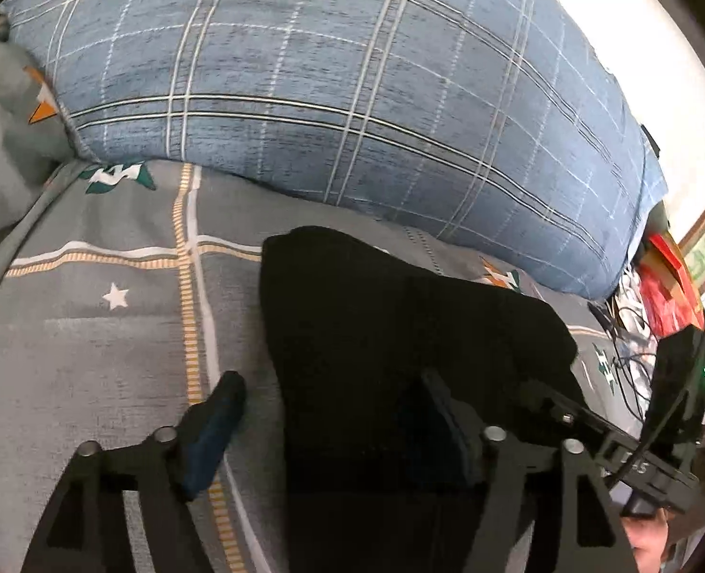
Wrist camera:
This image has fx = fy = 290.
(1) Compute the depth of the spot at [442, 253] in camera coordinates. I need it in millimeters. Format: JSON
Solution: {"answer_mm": 306}
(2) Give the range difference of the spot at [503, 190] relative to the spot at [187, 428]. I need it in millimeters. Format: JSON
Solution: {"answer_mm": 250}
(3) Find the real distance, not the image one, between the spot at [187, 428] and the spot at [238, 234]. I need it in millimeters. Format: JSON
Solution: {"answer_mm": 148}
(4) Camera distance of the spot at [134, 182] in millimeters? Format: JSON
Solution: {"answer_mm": 186}
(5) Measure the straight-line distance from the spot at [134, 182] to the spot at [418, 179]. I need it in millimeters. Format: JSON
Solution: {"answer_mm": 273}
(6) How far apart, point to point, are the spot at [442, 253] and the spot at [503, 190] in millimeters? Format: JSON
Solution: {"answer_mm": 127}
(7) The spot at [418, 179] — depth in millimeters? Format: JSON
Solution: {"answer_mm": 291}
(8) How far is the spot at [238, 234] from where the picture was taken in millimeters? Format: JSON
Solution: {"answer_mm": 193}
